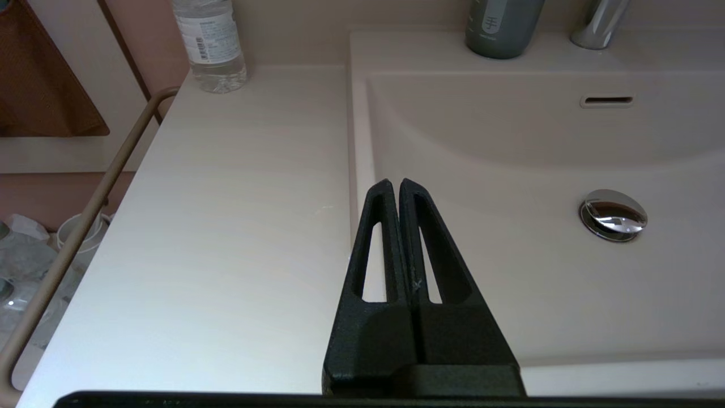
1. What's the 3D distance point column 285, row 351 to point column 288, row 75? Tell me briefly.
Around 0.381 metres, point to point.
2. how far between point column 695, row 90 and point column 186, row 103
Tell me briefly.
About 0.624 metres.
3. Looking at this photo, what's the depth of point column 387, row 32? Tell me briefly.
Around 0.481 metres.
4. Is point column 186, row 103 out past 0.21 metres from the camera? (Y/N)
Y
5. Point column 288, row 75 is further than point column 388, row 173 by how much? Tell me briefly.
by 0.091 metres
